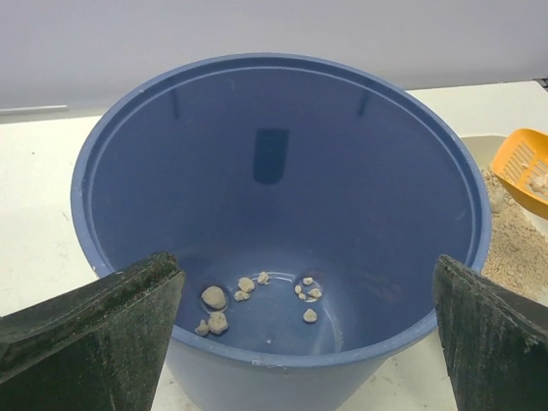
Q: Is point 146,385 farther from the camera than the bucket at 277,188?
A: No.
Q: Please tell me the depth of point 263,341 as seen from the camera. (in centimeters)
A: 46.0 centimeters.
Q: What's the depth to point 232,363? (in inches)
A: 7.3 inches.
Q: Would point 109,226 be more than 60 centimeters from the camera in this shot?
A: No.
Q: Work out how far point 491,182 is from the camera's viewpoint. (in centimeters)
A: 62.6 centimeters.
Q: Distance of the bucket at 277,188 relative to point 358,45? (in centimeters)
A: 42.1 centimeters.
